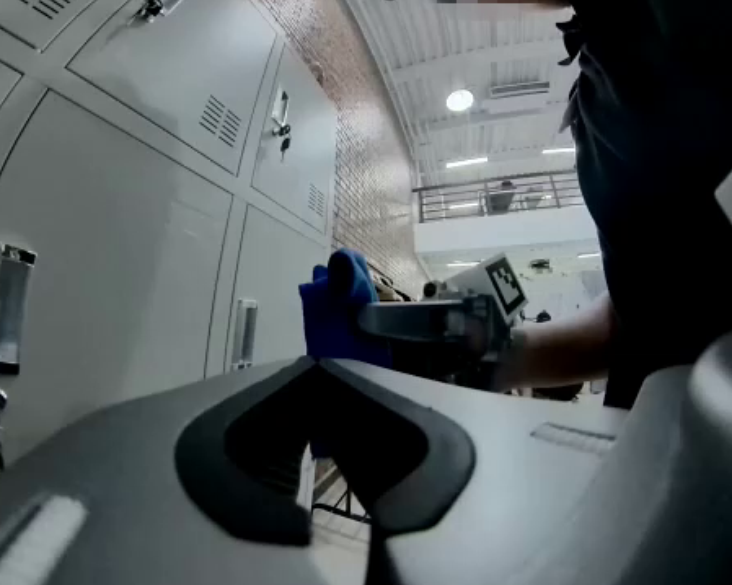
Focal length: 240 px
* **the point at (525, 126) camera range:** 4.03 m
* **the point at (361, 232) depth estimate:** 2.04 m
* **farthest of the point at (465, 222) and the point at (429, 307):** The point at (465, 222)
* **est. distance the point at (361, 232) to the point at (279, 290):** 1.71 m
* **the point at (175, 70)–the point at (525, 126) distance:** 6.06 m
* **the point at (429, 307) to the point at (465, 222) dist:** 5.11 m
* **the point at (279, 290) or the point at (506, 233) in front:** The point at (279, 290)
